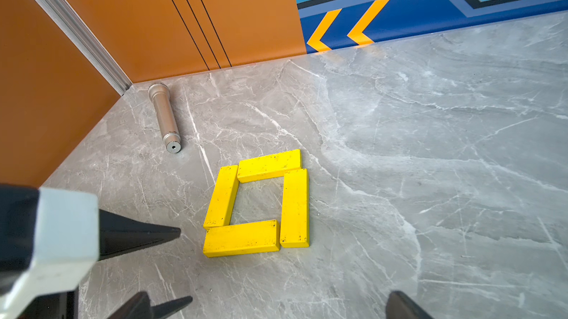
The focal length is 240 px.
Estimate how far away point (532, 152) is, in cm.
23.8
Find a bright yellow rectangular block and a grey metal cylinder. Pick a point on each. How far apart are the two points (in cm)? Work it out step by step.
Bright yellow rectangular block: at (265, 167), depth ~ 32.8 cm
Grey metal cylinder: at (158, 91), depth ~ 53.8 cm
Difference in the image plane ~ 29.0 cm
Depth difference = 53.8 - 32.8 = 21.0 cm
Straight-line distance = sqrt(difference in the image plane**2 + depth difference**2) = sqrt(29.0**2 + 21.0**2) = 35.8 cm
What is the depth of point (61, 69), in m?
0.65
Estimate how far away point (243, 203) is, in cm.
32.3
